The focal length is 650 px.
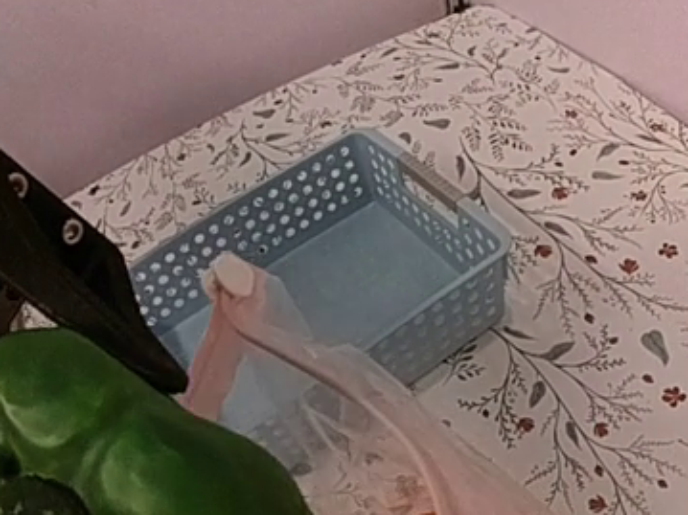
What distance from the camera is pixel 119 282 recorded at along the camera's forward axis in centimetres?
15.5

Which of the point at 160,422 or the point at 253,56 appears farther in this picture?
the point at 253,56

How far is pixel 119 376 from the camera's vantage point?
3.63 inches

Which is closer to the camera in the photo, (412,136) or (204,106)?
(412,136)

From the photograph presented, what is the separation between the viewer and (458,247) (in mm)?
514

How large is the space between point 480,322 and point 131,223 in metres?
0.427

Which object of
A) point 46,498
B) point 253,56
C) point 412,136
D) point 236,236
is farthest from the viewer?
point 253,56

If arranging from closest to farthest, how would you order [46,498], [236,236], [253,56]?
[46,498] → [236,236] → [253,56]

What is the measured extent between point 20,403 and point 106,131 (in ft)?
2.645

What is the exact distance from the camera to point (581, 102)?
0.663m

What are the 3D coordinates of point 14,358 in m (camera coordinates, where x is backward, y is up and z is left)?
(-0.092, -0.014, 0.051)

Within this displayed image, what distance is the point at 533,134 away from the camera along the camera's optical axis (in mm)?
644

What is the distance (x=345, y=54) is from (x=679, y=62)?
48.4 cm

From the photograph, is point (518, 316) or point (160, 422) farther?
point (518, 316)

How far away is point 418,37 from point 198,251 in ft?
1.508

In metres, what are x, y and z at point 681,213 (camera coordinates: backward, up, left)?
(-0.525, 0.044, -0.297)

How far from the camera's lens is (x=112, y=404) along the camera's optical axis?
86 millimetres

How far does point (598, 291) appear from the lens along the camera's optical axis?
0.492 m

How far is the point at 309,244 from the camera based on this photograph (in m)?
0.606

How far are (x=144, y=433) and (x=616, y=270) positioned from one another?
19.16 inches

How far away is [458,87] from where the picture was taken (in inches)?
28.81

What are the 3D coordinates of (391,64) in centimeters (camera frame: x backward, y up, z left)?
(-80.5, 24.6, -5.7)
